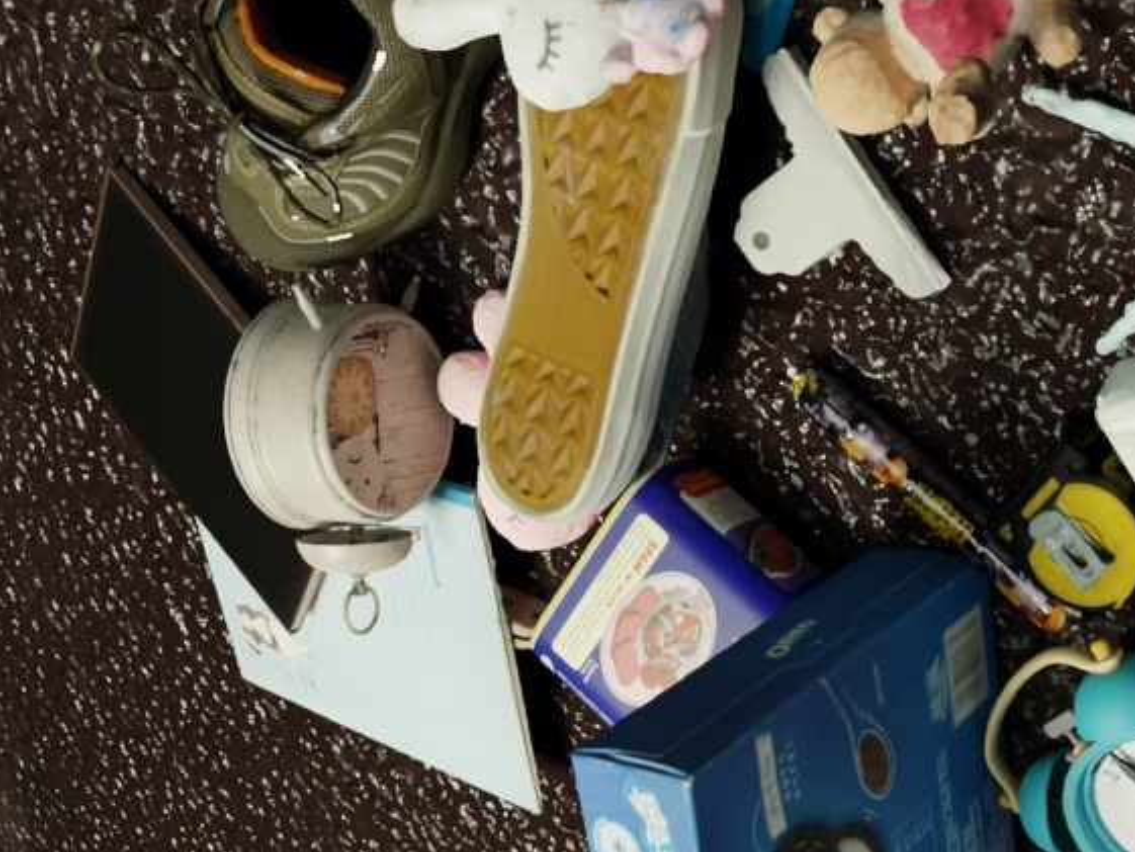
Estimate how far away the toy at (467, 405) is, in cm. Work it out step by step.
Endpoints: (476, 304), (579, 539)
True size ≈ 11.0 cm
Apparent size = √((579 - 476)² + (539 - 304)²) = 257 px
Focal length ≈ 1860 px
Depth = focal length · true size / apparent size = 1860 · 11.0 / 257 = 79.6 cm
